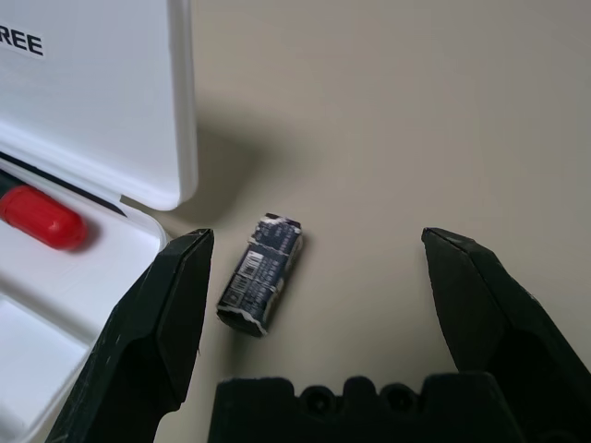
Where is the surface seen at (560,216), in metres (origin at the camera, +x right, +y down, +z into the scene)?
(0.106, -0.002, 0.141)

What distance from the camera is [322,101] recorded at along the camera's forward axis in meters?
0.183

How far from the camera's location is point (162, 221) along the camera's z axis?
0.497ft

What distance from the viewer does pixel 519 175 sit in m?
0.152

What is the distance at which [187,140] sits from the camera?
0.115 metres

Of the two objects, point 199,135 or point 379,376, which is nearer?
point 379,376

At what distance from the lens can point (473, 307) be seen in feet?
0.293

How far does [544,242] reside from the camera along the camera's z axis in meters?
0.136

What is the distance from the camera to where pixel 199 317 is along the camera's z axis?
4.09 inches

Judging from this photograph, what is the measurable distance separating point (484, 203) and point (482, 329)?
0.078m

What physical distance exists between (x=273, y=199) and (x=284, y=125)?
43 mm

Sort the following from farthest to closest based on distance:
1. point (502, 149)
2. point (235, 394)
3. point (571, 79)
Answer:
point (571, 79)
point (502, 149)
point (235, 394)

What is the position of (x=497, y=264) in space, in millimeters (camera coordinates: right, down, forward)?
(52, 11, 91)

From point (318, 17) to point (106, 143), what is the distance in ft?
0.500

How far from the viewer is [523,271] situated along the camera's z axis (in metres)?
0.131

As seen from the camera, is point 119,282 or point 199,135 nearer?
point 119,282

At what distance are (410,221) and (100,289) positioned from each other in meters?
0.120

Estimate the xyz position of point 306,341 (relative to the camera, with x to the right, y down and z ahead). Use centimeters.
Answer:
(0.6, 4.1, 12.3)

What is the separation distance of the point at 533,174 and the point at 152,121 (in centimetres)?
15.2

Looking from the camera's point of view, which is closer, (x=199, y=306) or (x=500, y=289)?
(x=500, y=289)

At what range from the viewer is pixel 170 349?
3.15 inches

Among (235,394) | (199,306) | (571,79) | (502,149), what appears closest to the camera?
(235,394)

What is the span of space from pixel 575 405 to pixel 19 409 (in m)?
0.146
